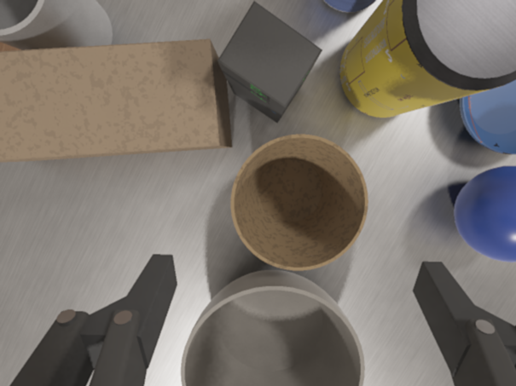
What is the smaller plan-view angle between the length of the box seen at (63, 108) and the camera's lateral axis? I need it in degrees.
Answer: About 4°.
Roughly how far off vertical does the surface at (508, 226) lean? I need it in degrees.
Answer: About 54°.
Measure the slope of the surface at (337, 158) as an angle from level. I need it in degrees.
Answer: About 82°.
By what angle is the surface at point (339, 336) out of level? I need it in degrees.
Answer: About 75°.
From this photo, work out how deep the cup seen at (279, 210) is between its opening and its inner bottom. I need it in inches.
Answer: About 2.7 inches.
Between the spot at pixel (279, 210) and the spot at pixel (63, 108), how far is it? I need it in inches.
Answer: About 6.0 inches.
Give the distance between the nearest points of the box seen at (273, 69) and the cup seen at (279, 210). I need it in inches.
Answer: About 0.5 inches.
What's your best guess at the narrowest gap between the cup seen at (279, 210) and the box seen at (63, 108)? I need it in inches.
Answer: About 0.6 inches.
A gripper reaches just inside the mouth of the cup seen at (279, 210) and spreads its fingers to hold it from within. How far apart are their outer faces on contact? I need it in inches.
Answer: About 2.9 inches.
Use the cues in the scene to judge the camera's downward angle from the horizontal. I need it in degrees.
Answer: About 83°.
